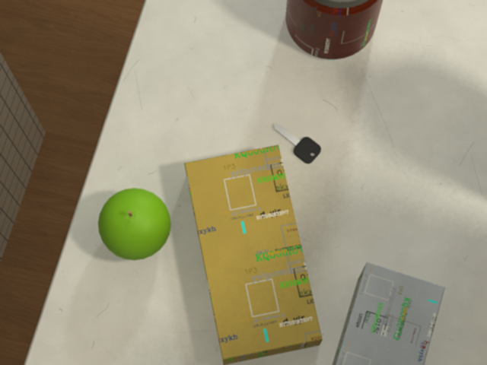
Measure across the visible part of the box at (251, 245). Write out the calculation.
Physical size ≈ 17.9 cm
Endpoints: (233, 153), (273, 354)
Apparent size = sqrt((273 - 233)^2 + (354 - 153)^2) = 205 px
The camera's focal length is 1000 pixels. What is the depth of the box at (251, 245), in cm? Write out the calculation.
Depth = focal length * physical size / apparent size = 1000 * 17.9 / 205 = 87.3 cm
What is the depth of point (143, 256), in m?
0.86
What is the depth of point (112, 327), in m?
0.88
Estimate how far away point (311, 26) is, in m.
0.89
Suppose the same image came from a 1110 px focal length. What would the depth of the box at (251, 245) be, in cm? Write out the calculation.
Depth = focal length * physical size / apparent size = 1110 * 17.9 / 205 = 96.9 cm
